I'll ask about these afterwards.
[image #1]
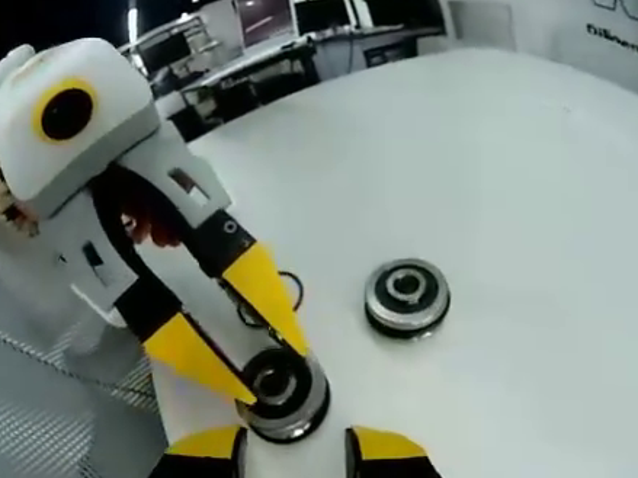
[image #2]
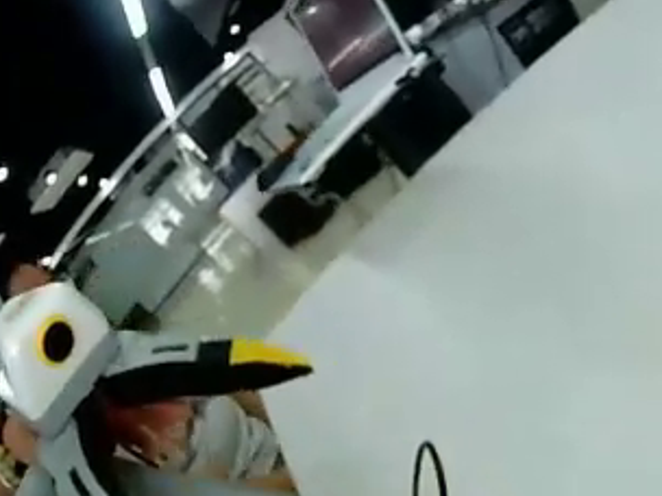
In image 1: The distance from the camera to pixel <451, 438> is 9.9 cm.
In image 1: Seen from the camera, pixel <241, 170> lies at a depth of 34.9 cm.
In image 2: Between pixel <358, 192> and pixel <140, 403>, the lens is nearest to pixel <140, 403>.
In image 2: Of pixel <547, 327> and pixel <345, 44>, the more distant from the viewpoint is pixel <345, 44>.
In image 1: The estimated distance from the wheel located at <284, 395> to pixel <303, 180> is 21.2 cm.
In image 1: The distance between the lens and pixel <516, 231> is 17.7 cm.
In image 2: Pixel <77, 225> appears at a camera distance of 500.5 cm.
